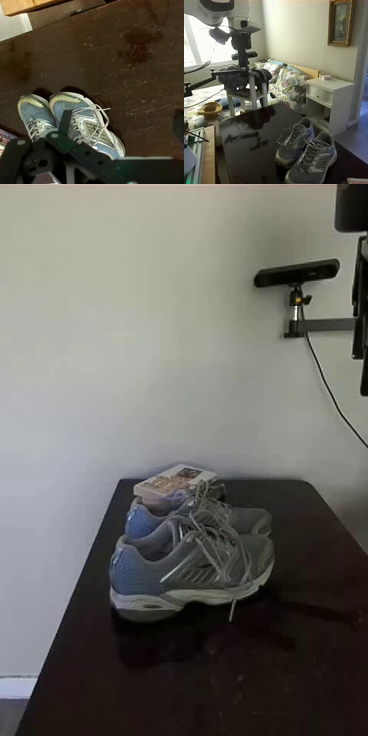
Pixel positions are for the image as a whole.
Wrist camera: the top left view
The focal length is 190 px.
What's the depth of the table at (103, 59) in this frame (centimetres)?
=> Estimated at 48.6 cm.
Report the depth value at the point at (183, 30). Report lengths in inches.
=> The point at (183, 30) sits about 16.8 in away.
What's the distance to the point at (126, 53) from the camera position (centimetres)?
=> About 47.0 cm from the camera.
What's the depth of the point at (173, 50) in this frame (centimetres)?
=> Looks like 44.4 cm.
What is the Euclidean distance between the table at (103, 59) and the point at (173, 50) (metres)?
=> The distance is about 0.167 m.
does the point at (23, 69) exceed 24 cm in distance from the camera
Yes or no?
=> Yes
